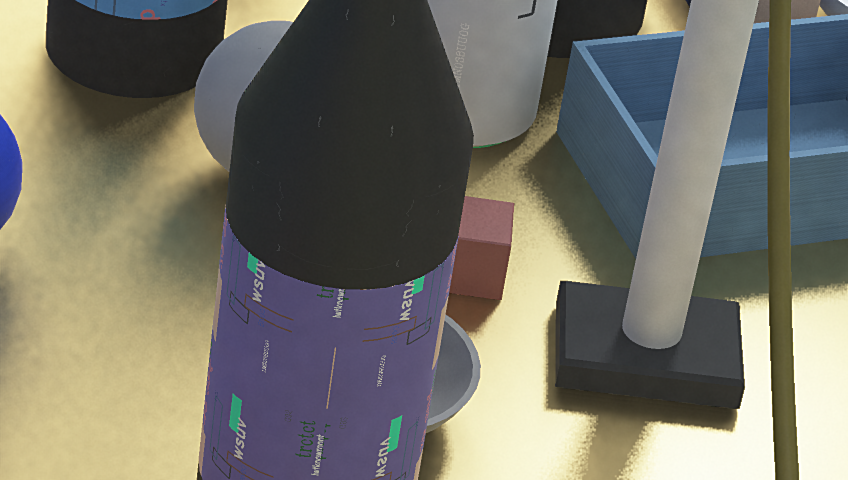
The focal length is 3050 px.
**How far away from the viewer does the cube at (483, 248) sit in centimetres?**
118.9 centimeters.

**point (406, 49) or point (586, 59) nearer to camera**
Point (406, 49).

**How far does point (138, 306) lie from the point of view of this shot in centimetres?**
117.4 centimeters.

